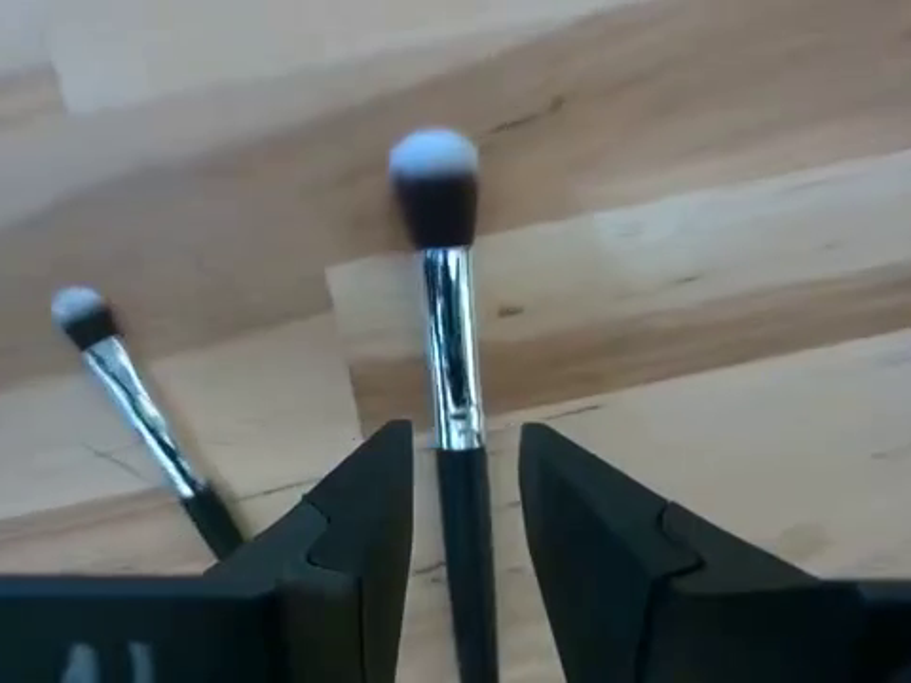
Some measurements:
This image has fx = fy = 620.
For the larger brush at (446, 380) versus the smaller brush at (135, 403), the item nearer the tool tip is the larger brush.
